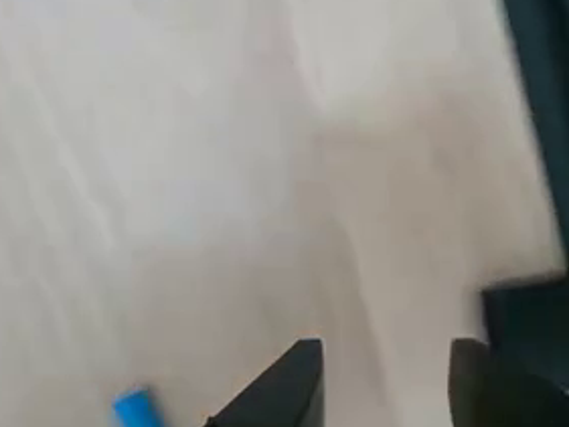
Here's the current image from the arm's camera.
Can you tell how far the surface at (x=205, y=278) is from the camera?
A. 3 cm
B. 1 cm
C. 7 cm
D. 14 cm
D.
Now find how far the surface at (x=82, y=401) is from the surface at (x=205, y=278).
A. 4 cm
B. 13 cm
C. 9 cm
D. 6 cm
A.
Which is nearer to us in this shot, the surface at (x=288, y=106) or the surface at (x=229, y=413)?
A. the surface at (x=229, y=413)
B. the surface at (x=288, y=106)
A.
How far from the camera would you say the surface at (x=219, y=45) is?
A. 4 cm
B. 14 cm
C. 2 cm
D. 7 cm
B.
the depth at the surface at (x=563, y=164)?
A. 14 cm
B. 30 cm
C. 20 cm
A.
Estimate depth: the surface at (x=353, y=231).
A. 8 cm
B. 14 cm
B.
